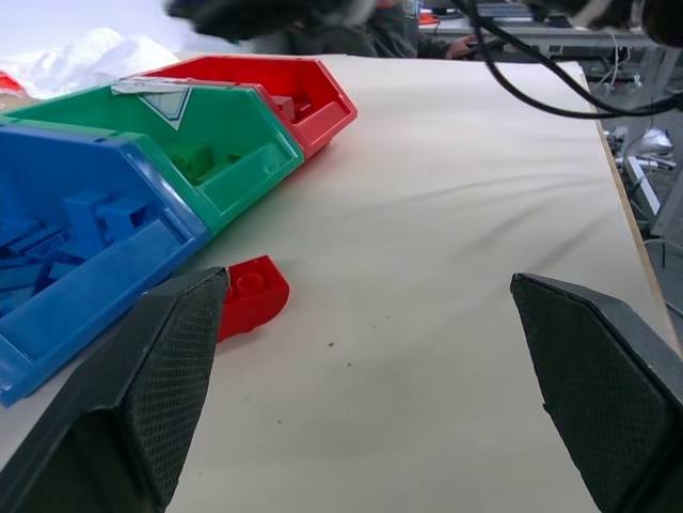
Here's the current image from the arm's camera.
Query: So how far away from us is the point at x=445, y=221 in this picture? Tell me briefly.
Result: I'd say 290 mm.
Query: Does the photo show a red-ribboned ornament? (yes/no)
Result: No.
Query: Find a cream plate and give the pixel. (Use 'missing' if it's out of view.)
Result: missing
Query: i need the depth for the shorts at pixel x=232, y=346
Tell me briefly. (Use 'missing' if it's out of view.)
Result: missing
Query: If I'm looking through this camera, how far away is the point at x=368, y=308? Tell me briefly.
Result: It's about 221 mm away.
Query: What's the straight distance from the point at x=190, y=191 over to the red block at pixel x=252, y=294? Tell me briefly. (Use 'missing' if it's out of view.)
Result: Best guess: 76 mm.
